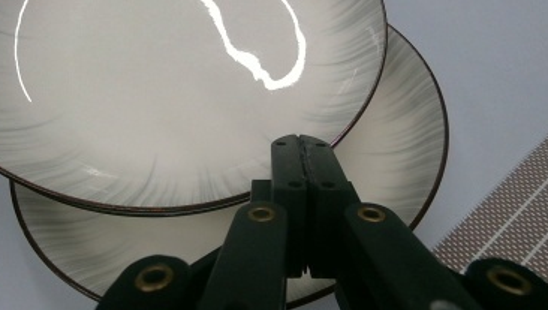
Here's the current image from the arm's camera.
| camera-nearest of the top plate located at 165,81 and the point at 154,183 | point at 154,183 |
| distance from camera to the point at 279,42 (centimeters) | 19.1 |
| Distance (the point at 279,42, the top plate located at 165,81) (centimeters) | 6.9 |
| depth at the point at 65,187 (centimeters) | 12.8 |
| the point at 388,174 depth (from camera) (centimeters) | 14.0 |
